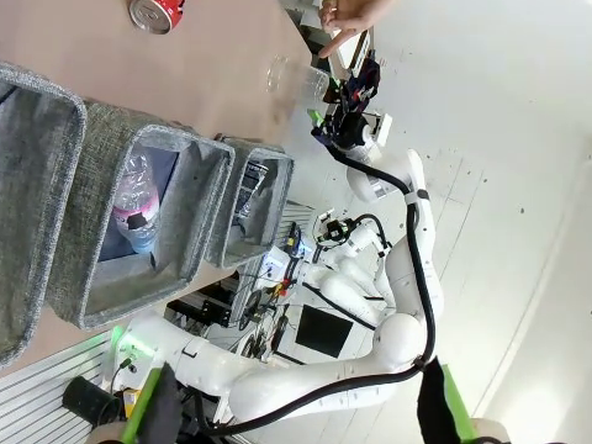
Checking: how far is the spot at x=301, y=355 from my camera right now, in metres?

3.422 m

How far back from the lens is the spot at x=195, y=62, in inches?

22.9 in

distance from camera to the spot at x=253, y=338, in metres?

2.236 m

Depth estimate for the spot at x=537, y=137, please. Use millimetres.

3476 mm

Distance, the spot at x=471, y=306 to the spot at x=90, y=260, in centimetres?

372.1 cm

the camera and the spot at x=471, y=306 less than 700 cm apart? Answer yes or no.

yes

